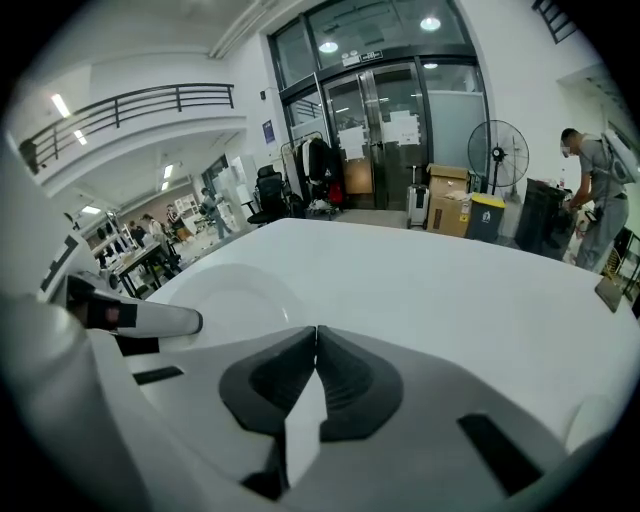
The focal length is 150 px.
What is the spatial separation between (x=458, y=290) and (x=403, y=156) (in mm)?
2648

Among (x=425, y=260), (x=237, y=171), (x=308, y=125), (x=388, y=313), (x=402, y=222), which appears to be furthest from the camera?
(x=237, y=171)

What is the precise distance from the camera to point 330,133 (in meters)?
2.325

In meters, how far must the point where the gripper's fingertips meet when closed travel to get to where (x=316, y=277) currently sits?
0.149

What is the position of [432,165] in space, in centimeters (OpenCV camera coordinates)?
(152.8, -118.1, 158.3)

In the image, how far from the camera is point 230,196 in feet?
12.212

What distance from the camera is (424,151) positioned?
174.4cm

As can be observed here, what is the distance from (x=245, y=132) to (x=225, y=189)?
1.643 metres

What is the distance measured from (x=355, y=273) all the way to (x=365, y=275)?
1.7 centimetres

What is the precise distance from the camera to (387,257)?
10.34 inches

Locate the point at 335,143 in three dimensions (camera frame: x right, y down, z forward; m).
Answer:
(0.303, -2.020, 2.420)

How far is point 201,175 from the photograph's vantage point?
444.5 cm

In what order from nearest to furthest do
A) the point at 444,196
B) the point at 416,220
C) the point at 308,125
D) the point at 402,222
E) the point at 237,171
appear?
the point at 444,196, the point at 416,220, the point at 402,222, the point at 308,125, the point at 237,171

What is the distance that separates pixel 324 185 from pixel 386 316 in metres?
2.695

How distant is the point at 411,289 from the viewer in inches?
7.51

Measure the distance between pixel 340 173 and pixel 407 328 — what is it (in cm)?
301.2

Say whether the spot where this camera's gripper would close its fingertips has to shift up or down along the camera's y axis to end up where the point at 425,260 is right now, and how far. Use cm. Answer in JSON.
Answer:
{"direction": "up", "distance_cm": 4.0}

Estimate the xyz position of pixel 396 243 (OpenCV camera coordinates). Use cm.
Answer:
(16.1, -2.0, 29.4)

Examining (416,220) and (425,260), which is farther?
(416,220)

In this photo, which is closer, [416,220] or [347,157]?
[416,220]

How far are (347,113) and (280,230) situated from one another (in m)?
2.820

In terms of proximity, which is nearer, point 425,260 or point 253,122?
point 425,260

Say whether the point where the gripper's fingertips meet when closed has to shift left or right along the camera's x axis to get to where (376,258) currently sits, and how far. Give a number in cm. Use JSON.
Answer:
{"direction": "right", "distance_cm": 11.3}

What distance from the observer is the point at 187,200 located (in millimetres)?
4237

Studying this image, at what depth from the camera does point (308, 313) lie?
195mm

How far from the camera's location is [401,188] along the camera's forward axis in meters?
2.257

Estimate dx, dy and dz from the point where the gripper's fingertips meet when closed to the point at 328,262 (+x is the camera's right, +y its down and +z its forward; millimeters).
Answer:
(25, -35, 180)
